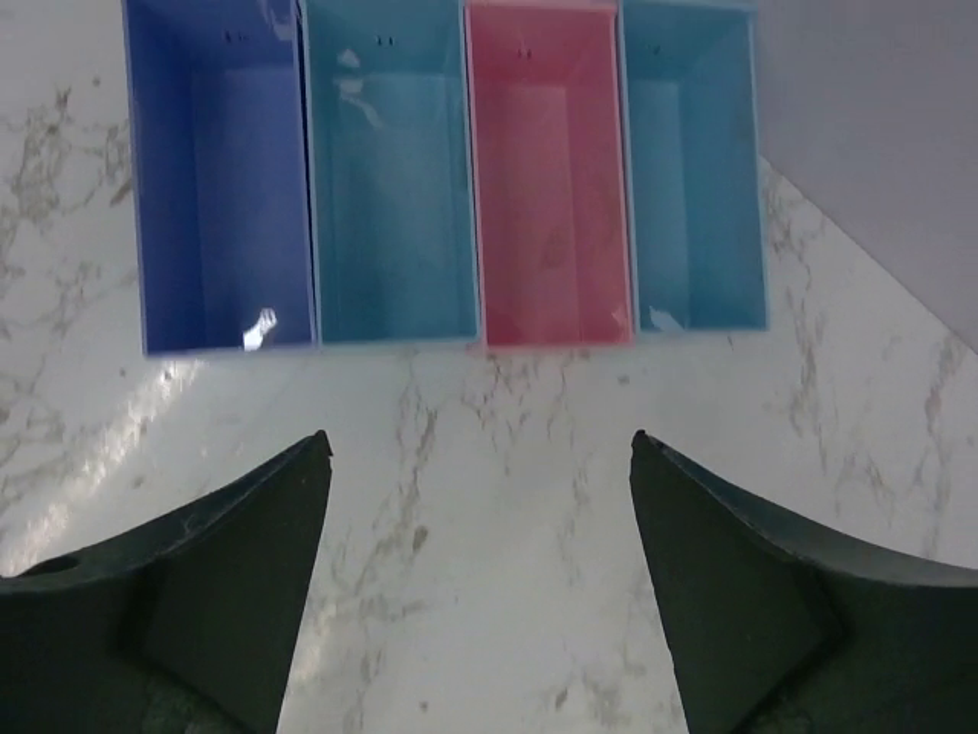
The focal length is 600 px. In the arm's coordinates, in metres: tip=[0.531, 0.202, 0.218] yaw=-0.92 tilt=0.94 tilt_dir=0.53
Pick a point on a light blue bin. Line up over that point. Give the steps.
Light blue bin: pixel (688, 54)
Going straight down, the gripper lands at: (423, 427)
Offset right in the picture ≈ 0.147 m
Offset up in the picture ≈ 0.214 m
Picture right, in the arm's axes = (cos(yaw), sin(yaw)) = (cos(-0.92), sin(-0.92)) = (0.606, -0.796)
Picture up, in the arm's axes = (-sin(yaw), cos(yaw)) = (0.796, 0.606)
Move = offset right × picture right + offset up × picture up = 0.147 × (0.606, -0.796) + 0.214 × (0.796, 0.606) = (0.259, 0.013) m
New position = tip + move = (0.531, 0.202) + (0.259, 0.013) = (0.790, 0.215) m
Length of the move = √(0.259² + 0.013²) = 0.259 m
Lined up before moving (within 0.02 m)? 0.259 ≥ 0.02, so no
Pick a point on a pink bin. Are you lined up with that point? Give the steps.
Pink bin: pixel (552, 230)
Going straight down, the gripper lands at: (423, 427)
Offset right in the picture ≈ 0.075 m
Offset up in the picture ≈ 0.117 m
Picture right, in the arm's axes = (cos(yaw), sin(yaw)) = (cos(-0.92), sin(-0.92)) = (0.606, -0.796)
Picture up, in the arm's axes = (-sin(yaw), cos(yaw)) = (0.796, 0.606)
Move = offset right × picture right + offset up × picture up = 0.075 × (0.606, -0.796) + 0.117 × (0.796, 0.606) = (0.139, 0.011) m
New position = tip + move = (0.531, 0.202) + (0.139, 0.011) = (0.670, 0.213) m
Length of the move = √(0.139² + 0.011²) = 0.139 m
Lined up (within 0.02 m)? 0.139 ≥ 0.02, so no
